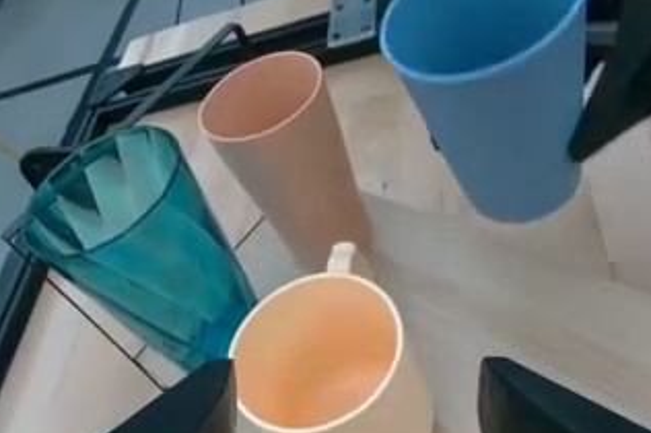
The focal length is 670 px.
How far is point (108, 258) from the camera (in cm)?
30.5
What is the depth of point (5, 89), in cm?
303.9
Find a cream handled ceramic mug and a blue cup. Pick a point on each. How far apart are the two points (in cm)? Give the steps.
Cream handled ceramic mug: at (328, 376), depth ≈ 35.9 cm
Blue cup: at (167, 273), depth ≈ 33.0 cm
Difference across the image ≈ 9.8 cm
Depth difference = 35.9 − 33.0 = 2.9 cm
Distance = √(difference across the image² + depth difference²) = √(9.8² + 2.9²) = 10.2 cm
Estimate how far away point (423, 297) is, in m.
0.41
